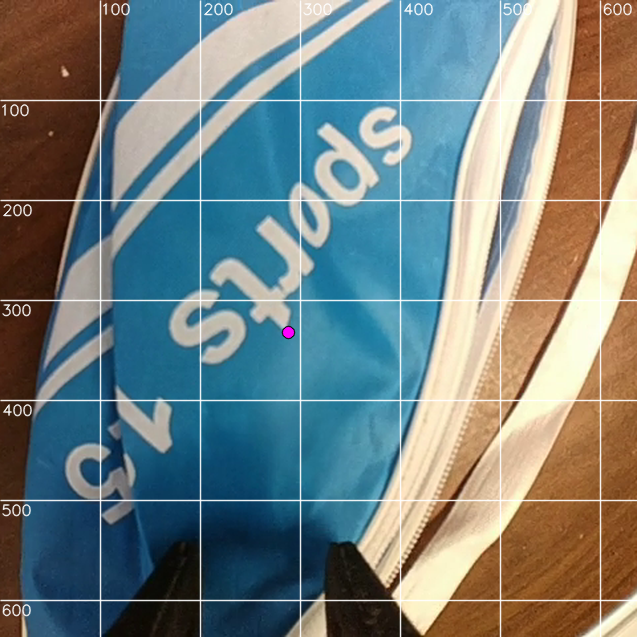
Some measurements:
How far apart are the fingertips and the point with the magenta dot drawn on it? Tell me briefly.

The fingertips are 2.2 in from the point with the magenta dot drawn on it.

